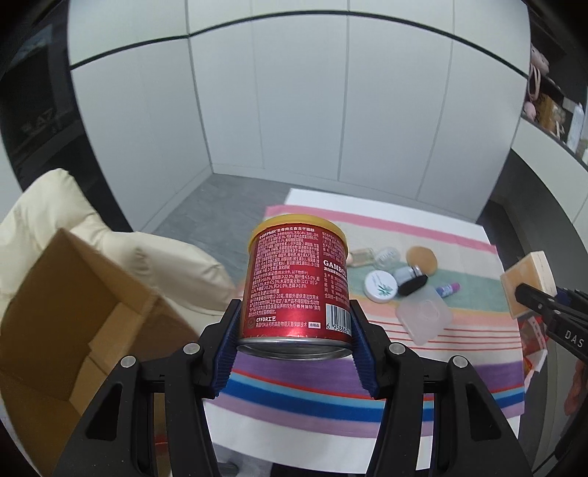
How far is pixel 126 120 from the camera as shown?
2.361 feet

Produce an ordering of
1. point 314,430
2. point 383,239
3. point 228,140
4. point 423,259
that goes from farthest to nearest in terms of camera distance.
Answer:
1. point 228,140
2. point 383,239
3. point 423,259
4. point 314,430

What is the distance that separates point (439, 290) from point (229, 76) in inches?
52.74

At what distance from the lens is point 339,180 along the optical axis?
124.6 centimetres

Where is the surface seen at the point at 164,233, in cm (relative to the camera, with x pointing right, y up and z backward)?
(-72.3, 8.5, -112.7)

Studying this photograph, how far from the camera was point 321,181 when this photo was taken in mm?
1293

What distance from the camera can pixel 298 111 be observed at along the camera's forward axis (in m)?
1.013

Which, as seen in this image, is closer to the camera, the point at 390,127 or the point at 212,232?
the point at 390,127

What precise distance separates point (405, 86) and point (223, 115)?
1024mm

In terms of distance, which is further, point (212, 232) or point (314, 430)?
point (212, 232)

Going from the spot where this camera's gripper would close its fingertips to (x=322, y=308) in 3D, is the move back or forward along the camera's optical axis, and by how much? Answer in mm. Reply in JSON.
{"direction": "back", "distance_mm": 42}

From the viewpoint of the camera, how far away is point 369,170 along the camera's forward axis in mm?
1130

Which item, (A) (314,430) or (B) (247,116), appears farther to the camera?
(B) (247,116)

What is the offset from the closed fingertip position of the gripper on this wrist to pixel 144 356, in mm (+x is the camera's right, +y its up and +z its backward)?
(-128, -60, -18)

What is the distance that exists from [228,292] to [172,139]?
1146 millimetres

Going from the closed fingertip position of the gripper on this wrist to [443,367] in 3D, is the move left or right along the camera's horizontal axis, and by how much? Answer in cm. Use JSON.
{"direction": "right", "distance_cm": 5.8}

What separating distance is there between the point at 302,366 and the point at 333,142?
43.31 inches

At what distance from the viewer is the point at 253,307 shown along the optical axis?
9.4cm

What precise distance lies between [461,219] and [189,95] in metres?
1.811

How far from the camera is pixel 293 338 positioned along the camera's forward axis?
0.264ft

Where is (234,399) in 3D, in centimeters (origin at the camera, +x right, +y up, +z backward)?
(-7.7, -20.3, -24.4)

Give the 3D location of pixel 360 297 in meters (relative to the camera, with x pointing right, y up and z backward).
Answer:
(0.111, -0.080, -0.348)

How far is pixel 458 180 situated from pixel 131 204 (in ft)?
5.678

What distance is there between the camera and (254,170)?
1399mm

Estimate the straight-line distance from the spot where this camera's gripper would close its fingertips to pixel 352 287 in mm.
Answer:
252

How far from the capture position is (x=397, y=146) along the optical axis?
965 mm

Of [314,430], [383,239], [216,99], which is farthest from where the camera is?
[216,99]
